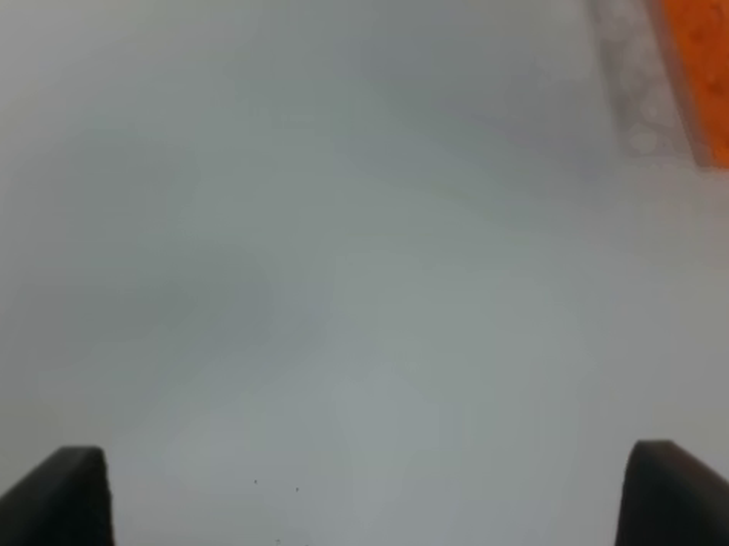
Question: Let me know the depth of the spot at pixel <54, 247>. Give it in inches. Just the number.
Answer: 16.0

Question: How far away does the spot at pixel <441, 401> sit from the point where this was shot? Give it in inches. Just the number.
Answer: 14.9

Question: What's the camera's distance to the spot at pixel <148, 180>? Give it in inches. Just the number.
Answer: 16.7

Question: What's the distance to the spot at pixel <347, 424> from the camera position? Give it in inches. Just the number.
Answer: 14.7

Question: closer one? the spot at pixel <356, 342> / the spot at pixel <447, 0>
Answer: spot at pixel <356, 342>

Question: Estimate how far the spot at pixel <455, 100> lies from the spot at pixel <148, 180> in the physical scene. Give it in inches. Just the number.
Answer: 5.9

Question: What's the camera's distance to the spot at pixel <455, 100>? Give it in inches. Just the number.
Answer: 17.5

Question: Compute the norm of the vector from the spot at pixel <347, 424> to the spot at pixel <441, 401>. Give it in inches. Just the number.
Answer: 1.6

